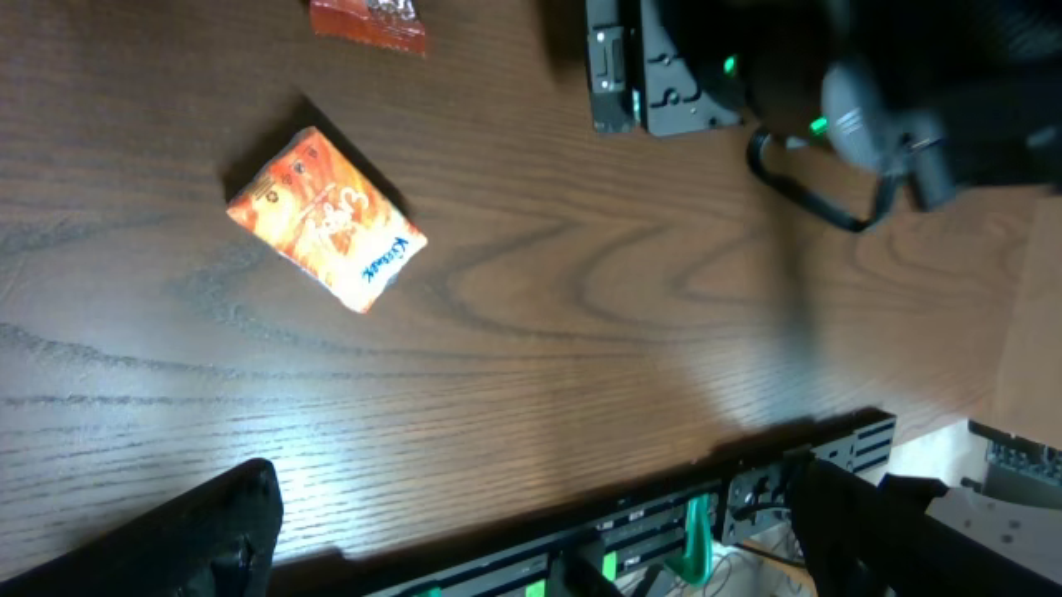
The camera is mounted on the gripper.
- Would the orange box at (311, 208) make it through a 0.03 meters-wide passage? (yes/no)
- No.
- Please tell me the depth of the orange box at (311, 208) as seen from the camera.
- 0.233 meters.
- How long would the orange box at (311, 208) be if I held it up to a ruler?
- 0.072 meters.
